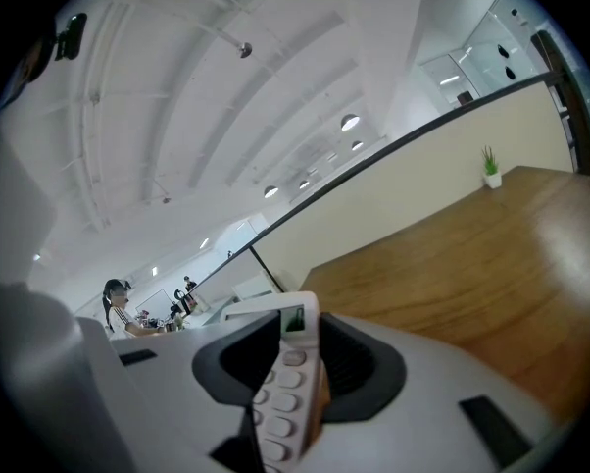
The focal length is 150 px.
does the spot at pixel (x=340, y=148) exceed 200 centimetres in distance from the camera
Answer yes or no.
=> yes
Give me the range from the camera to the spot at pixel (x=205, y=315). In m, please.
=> 1.107 metres
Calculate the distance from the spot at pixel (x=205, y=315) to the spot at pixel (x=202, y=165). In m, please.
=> 3.760 metres
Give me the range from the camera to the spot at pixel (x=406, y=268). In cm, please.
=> 29.4 centimetres
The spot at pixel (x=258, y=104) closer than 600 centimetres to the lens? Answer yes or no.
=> yes
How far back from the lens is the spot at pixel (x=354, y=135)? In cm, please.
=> 448.4 centimetres
